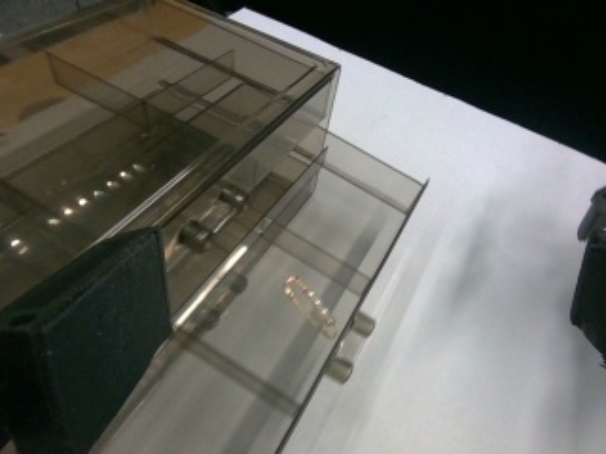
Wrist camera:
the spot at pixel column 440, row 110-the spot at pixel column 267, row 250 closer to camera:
the spot at pixel column 267, row 250
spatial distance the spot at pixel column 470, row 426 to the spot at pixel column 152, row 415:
16.2 cm
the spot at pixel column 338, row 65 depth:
22.2 cm
